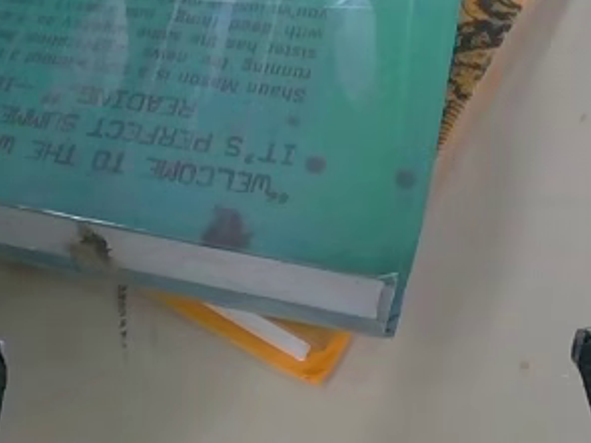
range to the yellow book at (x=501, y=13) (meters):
0.211
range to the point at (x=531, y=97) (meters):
0.216
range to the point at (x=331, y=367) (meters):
0.178
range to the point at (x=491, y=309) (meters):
0.187
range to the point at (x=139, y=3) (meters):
0.175
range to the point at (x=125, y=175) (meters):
0.154
